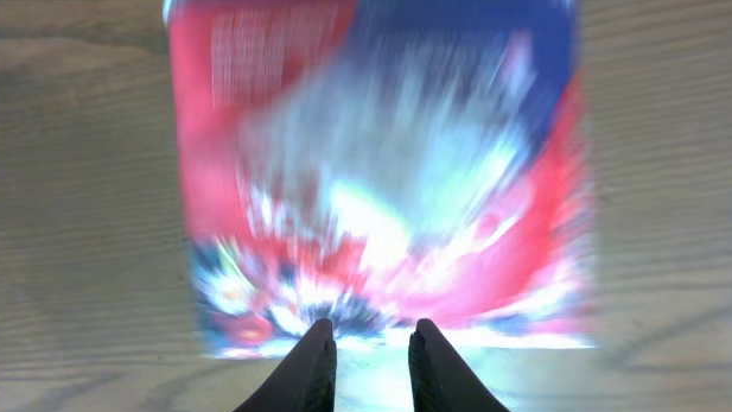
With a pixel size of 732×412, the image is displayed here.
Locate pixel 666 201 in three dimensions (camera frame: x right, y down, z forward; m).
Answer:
(0.153, -0.002, 0.193)

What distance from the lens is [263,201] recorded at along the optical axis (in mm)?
195

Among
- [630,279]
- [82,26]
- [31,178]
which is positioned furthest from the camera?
[630,279]

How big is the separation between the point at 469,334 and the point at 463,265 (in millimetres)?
49

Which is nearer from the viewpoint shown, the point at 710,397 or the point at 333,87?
the point at 333,87

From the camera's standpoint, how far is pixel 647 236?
0.665ft

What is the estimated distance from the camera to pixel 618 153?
0.599 ft

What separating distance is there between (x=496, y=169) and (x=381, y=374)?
152mm

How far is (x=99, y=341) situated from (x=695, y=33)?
35.3 centimetres

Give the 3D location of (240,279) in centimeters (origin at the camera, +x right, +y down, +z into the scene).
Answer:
(-7.0, 4.1, 21.5)

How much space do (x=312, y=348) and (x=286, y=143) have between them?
119 millimetres

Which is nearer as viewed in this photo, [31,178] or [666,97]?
[666,97]

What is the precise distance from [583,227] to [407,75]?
0.403 ft

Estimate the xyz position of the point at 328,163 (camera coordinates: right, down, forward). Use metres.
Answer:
(-0.018, -0.021, 0.186)

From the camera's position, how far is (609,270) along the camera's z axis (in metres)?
0.212

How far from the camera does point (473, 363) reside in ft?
0.802

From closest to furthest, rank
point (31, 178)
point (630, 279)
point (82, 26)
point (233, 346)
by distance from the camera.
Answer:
1. point (82, 26)
2. point (31, 178)
3. point (630, 279)
4. point (233, 346)

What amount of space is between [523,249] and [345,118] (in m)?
0.117

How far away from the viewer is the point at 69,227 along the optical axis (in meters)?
0.205

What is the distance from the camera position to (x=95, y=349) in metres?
0.243

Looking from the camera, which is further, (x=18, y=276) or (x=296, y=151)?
(x=18, y=276)

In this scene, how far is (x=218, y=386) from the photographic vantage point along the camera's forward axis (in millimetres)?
256

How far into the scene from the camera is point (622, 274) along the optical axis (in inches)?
8.39
